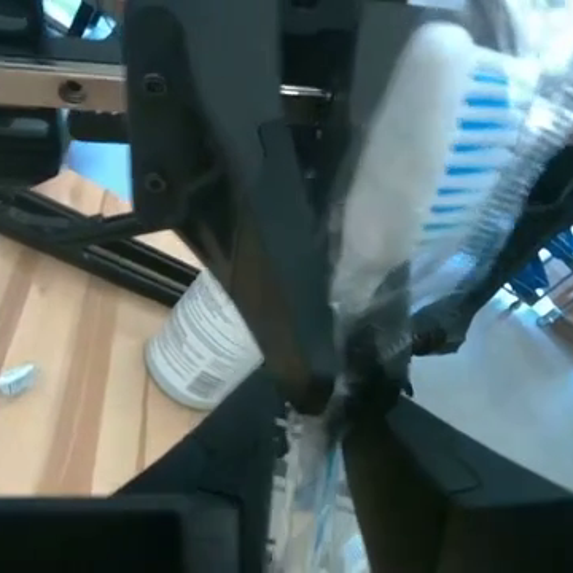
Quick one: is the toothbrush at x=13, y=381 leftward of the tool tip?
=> Yes.
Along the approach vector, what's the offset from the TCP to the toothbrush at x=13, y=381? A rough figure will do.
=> 26 centimetres.
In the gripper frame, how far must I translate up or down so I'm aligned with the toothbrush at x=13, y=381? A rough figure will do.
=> 15 centimetres down.
